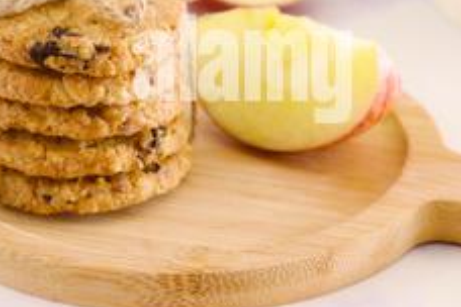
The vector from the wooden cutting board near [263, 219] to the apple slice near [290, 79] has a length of 1.9in.
